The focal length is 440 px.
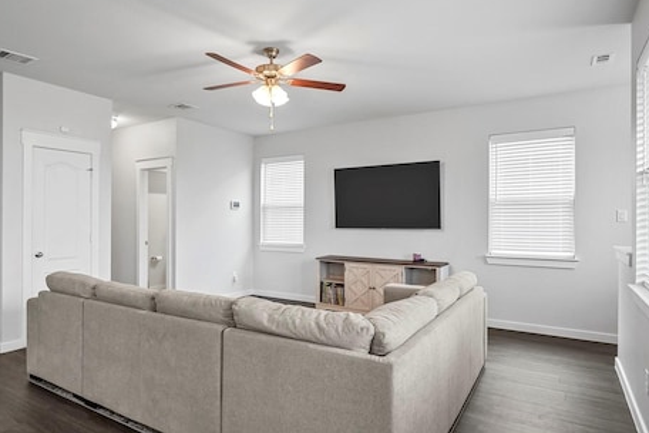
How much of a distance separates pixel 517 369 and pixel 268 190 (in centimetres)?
451

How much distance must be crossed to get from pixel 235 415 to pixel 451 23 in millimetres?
2873

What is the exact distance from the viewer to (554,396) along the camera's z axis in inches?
129

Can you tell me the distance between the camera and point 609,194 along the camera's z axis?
4.73 m

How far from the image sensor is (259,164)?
7140mm

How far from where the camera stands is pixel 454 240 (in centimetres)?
557

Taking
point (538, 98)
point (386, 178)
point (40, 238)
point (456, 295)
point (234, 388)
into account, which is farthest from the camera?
point (386, 178)

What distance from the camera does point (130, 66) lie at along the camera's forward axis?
3870mm

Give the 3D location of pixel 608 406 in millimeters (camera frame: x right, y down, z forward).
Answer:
(1923, 1292, 3106)

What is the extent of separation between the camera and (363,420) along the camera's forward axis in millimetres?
1789

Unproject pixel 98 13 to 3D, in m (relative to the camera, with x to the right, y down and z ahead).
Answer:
(-1.53, -1.37, 2.88)

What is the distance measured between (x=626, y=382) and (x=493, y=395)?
37.8 inches

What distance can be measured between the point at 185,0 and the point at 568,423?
3595mm

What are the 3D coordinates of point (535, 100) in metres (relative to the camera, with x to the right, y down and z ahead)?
(2.36, -1.31, 5.07)

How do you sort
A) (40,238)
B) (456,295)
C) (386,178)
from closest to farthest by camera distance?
(456,295) < (40,238) < (386,178)

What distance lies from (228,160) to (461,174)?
337 cm

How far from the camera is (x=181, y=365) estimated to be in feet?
7.64

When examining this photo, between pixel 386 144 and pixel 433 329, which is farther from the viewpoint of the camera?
pixel 386 144

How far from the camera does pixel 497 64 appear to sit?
13.1 feet

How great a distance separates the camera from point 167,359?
238cm

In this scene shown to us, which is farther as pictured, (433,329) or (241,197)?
(241,197)

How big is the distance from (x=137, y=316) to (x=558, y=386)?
10.2 ft
